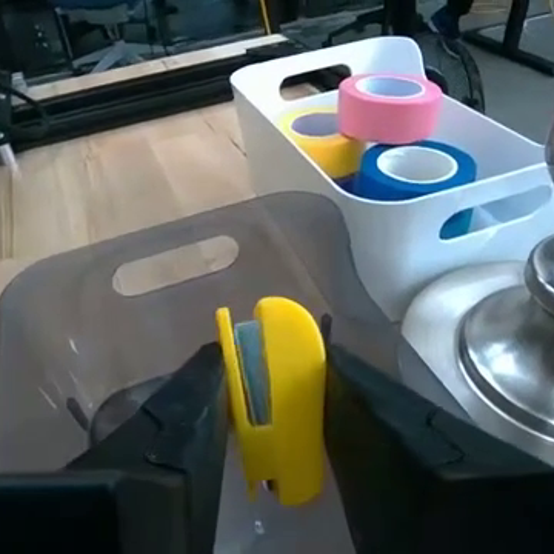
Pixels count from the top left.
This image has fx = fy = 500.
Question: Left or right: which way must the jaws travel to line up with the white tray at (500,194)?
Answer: Right

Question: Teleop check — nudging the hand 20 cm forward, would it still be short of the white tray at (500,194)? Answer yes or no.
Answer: No

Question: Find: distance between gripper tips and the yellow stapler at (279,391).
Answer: Roughly 0.012 m

